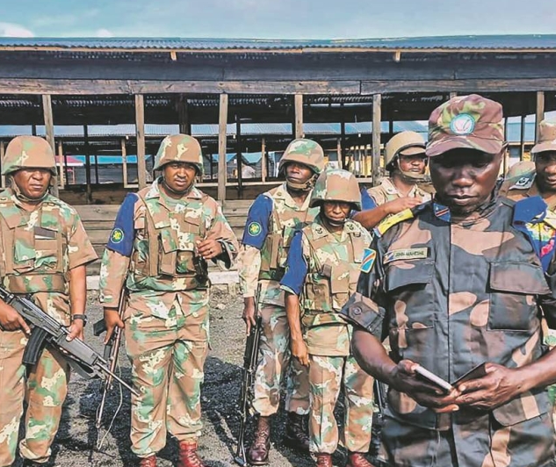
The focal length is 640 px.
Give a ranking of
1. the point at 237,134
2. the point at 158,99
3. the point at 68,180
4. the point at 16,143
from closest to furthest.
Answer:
the point at 16,143 → the point at 158,99 → the point at 237,134 → the point at 68,180

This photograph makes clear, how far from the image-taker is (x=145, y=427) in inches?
162

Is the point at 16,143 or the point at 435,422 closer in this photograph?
the point at 435,422

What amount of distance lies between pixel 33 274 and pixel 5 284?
0.17 meters

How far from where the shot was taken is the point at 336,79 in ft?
42.0

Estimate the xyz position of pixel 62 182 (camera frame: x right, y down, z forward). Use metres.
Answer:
(-6.40, -1.52, 19.11)

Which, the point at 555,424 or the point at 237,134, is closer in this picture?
the point at 555,424

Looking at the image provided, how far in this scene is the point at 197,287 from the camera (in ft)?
14.2

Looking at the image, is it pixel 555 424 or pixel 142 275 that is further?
pixel 142 275

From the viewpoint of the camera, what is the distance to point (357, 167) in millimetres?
23071

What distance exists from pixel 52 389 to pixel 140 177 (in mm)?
8062

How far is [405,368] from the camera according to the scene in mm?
1805

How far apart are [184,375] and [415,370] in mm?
2758

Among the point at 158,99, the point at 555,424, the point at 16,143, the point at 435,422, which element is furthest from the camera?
the point at 158,99

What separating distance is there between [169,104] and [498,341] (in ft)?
49.4

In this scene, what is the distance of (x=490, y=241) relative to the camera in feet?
6.56

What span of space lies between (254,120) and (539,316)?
17.0 metres

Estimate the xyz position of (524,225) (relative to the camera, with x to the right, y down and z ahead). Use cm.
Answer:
(77, -2, 201)

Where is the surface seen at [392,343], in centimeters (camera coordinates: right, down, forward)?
(38, 37, 211)

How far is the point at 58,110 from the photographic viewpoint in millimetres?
15493

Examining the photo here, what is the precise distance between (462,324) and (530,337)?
0.76 feet

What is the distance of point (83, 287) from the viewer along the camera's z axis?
4153 millimetres

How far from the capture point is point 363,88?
42.0ft
